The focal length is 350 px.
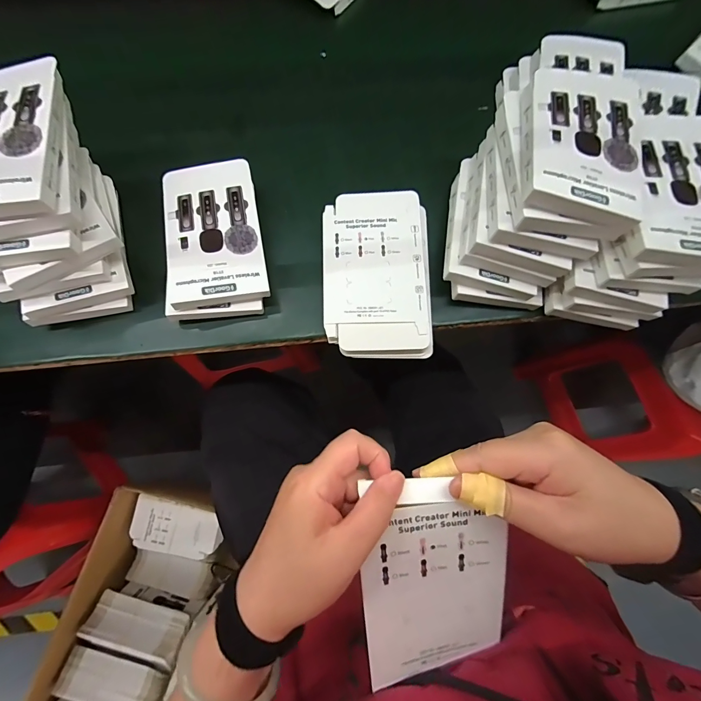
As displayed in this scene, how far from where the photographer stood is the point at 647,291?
1.175 ft

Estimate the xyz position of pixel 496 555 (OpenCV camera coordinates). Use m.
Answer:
(0.101, 0.142, 0.243)

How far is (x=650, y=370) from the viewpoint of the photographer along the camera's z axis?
721mm

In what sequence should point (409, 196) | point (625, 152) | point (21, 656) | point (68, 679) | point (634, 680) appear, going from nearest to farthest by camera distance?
point (634, 680), point (625, 152), point (409, 196), point (68, 679), point (21, 656)

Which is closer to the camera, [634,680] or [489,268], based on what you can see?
[634,680]

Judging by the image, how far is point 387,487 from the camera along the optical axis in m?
0.225

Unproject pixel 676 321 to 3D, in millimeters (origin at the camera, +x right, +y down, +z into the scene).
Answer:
(572, -51, 615)

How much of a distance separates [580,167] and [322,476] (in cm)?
33.3

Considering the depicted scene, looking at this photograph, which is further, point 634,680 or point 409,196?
point 409,196

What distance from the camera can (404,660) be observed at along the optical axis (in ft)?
0.830

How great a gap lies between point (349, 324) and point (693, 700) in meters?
0.354

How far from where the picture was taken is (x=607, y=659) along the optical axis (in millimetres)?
230

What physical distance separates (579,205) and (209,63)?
0.481m

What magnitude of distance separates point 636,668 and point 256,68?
708mm

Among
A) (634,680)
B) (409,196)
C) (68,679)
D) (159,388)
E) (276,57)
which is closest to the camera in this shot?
(634,680)

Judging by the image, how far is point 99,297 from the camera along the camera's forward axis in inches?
15.03

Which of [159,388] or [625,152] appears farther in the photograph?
[159,388]

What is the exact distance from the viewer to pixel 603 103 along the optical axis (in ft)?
1.093

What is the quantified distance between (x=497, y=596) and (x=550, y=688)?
52 millimetres

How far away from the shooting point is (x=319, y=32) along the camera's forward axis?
507 mm

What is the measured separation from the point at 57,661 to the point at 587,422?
1544 mm

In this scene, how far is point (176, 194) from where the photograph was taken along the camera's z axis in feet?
1.315

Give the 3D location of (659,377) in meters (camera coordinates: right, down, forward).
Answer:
(0.625, 0.054, 0.710)
